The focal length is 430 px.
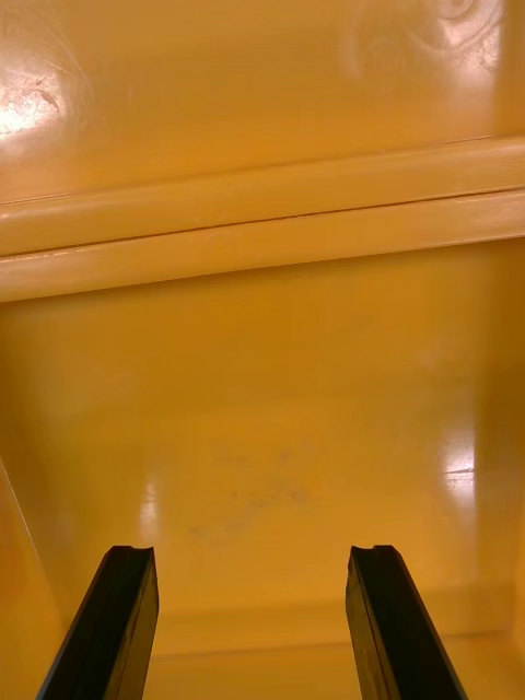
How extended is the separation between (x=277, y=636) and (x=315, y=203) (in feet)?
0.94

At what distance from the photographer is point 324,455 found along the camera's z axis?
24.4 centimetres

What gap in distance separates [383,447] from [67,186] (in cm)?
21.0

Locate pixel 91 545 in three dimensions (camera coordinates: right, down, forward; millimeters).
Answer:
(-101, 122, 266)

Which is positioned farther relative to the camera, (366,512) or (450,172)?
(366,512)

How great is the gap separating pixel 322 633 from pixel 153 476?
164mm

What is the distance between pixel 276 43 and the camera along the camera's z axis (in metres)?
0.18

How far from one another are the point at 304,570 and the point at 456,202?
0.23m

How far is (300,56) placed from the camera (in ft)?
0.59

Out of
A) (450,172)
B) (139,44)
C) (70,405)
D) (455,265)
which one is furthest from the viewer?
(70,405)

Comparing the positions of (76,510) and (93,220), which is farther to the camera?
(76,510)

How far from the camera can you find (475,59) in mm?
180

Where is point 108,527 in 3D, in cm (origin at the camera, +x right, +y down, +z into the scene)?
(-8.8, 10.9, 26.2)

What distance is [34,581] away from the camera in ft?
0.88

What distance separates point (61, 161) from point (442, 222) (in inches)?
6.44

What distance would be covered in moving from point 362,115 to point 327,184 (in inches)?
2.98

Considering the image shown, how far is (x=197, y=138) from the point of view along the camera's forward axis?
0.19 metres

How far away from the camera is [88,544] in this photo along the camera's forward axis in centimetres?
26.6

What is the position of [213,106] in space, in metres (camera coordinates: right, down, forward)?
(-0.017, -0.106, 0.186)

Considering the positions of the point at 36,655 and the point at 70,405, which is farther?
the point at 36,655

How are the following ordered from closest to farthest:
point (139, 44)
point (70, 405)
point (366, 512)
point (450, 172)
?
1. point (450, 172)
2. point (139, 44)
3. point (70, 405)
4. point (366, 512)

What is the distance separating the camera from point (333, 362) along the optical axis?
0.23m

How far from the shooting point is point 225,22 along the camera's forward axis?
0.575 feet
